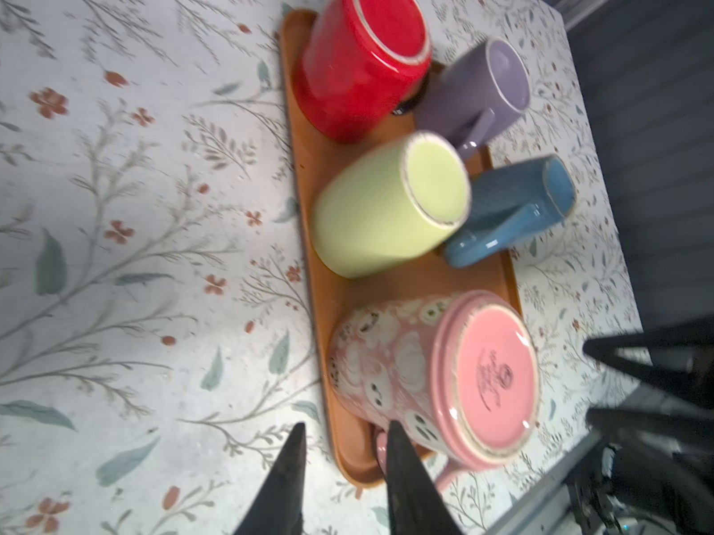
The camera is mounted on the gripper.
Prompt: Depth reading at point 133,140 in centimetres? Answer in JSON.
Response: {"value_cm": 19.0}

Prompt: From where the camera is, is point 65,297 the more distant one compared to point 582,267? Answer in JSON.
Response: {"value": false}

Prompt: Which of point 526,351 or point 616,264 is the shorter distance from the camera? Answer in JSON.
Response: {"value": "point 526,351"}

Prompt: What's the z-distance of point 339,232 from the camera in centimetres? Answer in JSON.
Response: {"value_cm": 21.2}

